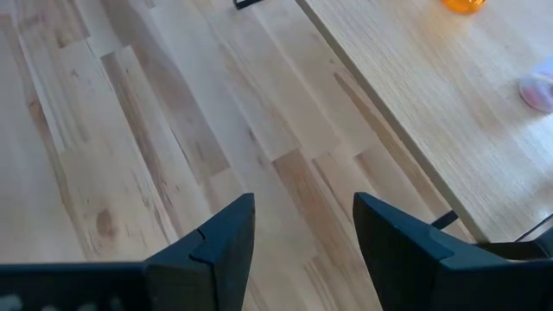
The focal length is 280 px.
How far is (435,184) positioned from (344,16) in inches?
5.86

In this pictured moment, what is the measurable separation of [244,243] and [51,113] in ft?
1.306

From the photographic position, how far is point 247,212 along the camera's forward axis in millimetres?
88

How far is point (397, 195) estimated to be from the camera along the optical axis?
1.079ft

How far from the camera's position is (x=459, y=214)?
0.606 feet

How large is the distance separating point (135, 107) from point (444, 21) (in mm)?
351

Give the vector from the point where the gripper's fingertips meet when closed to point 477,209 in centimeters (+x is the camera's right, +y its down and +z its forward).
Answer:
(11.5, 1.6, 7.0)

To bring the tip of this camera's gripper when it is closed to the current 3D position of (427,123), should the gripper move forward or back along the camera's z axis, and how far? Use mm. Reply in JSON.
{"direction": "forward", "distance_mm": 90}

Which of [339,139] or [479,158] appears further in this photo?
[339,139]

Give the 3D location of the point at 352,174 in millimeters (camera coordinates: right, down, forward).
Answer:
(84, 22, 336)

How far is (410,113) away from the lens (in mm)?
201

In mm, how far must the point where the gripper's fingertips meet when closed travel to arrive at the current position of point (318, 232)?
216

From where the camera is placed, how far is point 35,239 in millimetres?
303

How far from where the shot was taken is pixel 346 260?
11.97 inches

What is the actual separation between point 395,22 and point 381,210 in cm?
19.9

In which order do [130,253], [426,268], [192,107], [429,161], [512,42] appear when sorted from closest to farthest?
[426,268], [429,161], [512,42], [130,253], [192,107]

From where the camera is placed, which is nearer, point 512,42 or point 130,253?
point 512,42

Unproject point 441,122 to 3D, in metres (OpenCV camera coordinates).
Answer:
(0.114, -0.024, 0.200)

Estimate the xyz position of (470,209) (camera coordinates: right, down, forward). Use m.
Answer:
(0.121, 0.034, 0.180)

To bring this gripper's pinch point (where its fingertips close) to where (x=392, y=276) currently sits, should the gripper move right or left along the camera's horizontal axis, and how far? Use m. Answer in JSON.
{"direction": "right", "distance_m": 0.020}

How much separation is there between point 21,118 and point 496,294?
18.86 inches

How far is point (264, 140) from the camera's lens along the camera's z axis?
34.8 cm

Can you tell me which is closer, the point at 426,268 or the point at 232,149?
the point at 426,268

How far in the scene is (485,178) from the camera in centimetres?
18.6

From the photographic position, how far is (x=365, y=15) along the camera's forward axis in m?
0.230

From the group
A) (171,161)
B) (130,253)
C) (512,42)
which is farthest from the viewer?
(171,161)

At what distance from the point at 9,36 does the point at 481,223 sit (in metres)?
0.588
